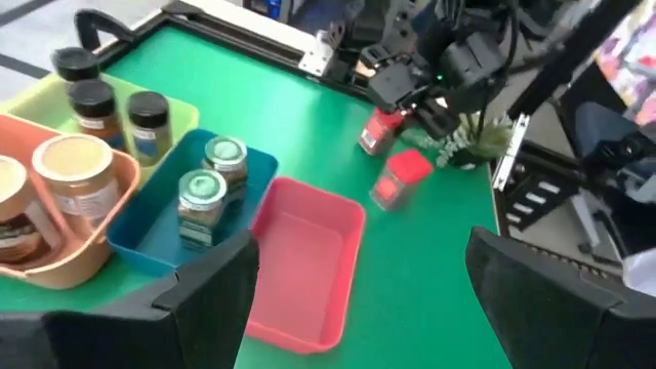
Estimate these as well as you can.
Prompt: If a printed copy of the photo were rotated by 180 degrees once, where would the jar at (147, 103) be, left or right?
Response: Right

Prompt: Which vertical rule-of-thirds line is the jar nearer to: right or left?
Response: Left

Prompt: To drag the orange tray at (76, 264) away from the centre of the photo, which way should it be pulled, left or right?
Response: Left

